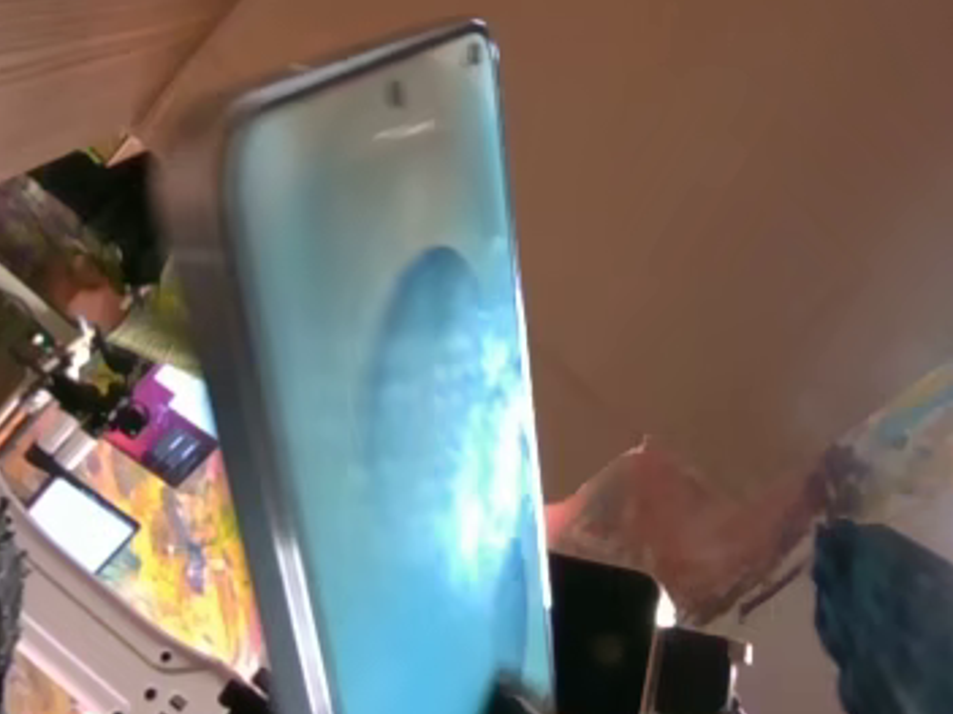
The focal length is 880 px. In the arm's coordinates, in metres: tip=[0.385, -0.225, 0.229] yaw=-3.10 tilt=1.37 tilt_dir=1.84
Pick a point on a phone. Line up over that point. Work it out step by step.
Phone: pixel (340, 207)
Where the gripper would land: (283, 437)
Error right in the image ≈ 0.019 m
Error up in the image ≈ -0.020 m, ignoring height (the point only appears above the landing spot because of the viewpoint)
Image right, in the arm's axes = (cos(yaw), sin(yaw)) = (cos(-3.10), sin(-3.10)) = (-0.999, -0.042)
Image up, in the arm's axes = (-sin(yaw), cos(yaw)) = (0.042, -0.999)
Move = error right × image right + error up × image up = 0.019 × (-0.999, -0.042) + (-0.020) × (0.042, -0.999) = (-0.020, 0.019) m
New position = tip + move = (0.385, -0.225) + (-0.020, 0.019) = (0.365, -0.206) m
Length of the move = √((-0.020)² + 0.019²) = 0.028 m
Lined up before moving (within 0.02 m)? 0.028 ≥ 0.02, so no
